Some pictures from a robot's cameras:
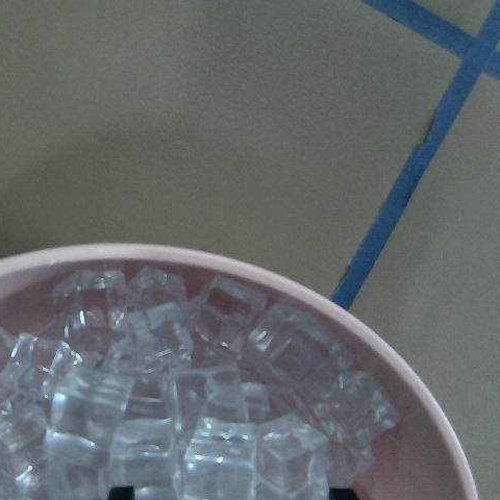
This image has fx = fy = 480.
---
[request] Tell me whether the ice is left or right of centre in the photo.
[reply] left
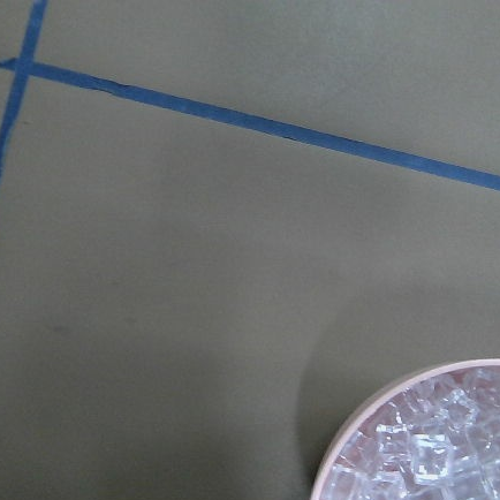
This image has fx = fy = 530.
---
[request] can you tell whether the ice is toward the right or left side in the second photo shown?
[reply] right
